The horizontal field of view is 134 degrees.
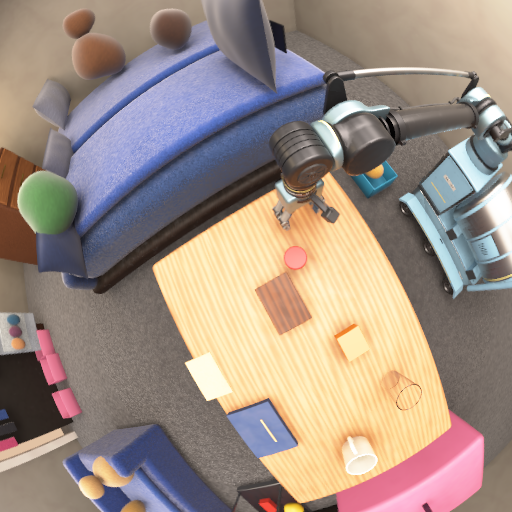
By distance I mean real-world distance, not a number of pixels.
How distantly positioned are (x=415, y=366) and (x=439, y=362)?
1.037 meters

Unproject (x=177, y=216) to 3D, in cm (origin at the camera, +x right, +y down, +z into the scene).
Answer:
(-43.4, -21.8, 114.0)

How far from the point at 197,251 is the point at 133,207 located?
57.3cm

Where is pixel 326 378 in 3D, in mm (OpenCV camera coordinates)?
(180, 312, 476)

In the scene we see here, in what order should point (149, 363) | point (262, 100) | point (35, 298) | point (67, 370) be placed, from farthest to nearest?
point (35, 298)
point (67, 370)
point (149, 363)
point (262, 100)

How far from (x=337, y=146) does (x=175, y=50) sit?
1.659 metres

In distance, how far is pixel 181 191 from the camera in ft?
3.139

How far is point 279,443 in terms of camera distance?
44.1 cm

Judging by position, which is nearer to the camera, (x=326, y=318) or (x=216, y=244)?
(x=326, y=318)

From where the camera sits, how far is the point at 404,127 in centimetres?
24.8

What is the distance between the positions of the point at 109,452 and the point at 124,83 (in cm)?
251.4

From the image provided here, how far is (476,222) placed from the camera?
24.47 inches

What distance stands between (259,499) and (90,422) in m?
1.810

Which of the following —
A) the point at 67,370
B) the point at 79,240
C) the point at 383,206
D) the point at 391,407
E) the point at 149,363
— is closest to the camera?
the point at 391,407

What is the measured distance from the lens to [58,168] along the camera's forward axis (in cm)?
86.0

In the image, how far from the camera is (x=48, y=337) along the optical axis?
152.3 cm

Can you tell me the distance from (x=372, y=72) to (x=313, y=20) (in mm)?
2610

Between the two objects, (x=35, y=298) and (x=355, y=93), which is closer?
(x=355, y=93)

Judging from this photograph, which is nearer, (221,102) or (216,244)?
(216,244)

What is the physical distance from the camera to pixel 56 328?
1552 millimetres

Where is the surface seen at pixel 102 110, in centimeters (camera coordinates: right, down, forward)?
(-105.5, -100.0, 99.8)

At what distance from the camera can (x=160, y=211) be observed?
3.273ft

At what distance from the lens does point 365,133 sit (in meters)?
0.236
